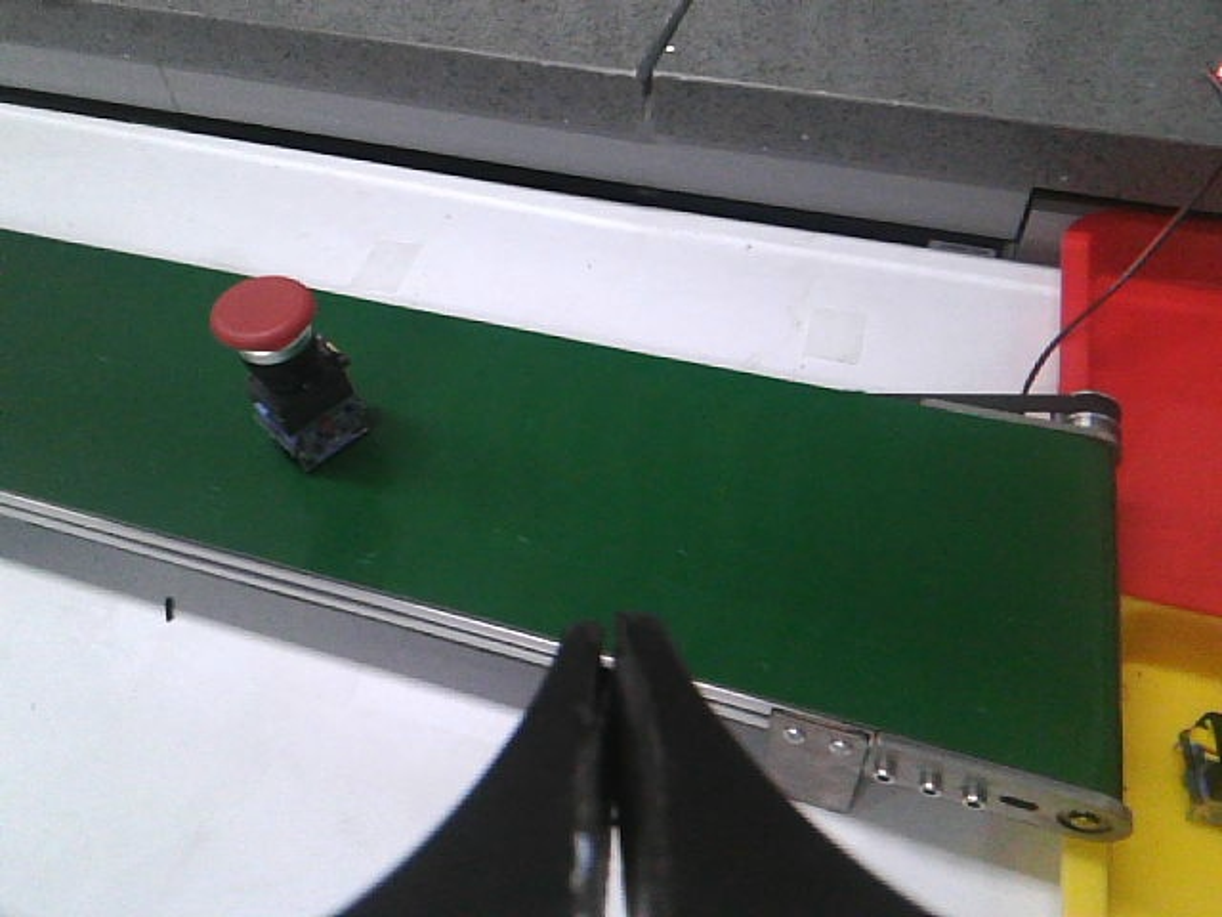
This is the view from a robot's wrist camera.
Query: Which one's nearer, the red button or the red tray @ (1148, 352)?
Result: Going with the red button.
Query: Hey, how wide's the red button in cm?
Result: My estimate is 3.5 cm.
